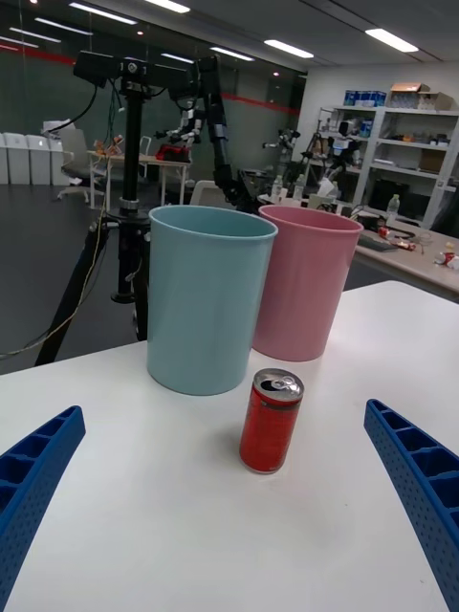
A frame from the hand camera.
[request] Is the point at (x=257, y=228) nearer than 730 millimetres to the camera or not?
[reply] yes
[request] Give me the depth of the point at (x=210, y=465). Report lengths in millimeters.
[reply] 402 millimetres
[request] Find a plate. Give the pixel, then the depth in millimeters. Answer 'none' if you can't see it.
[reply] none
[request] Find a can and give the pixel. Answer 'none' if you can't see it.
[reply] (x=273, y=422)
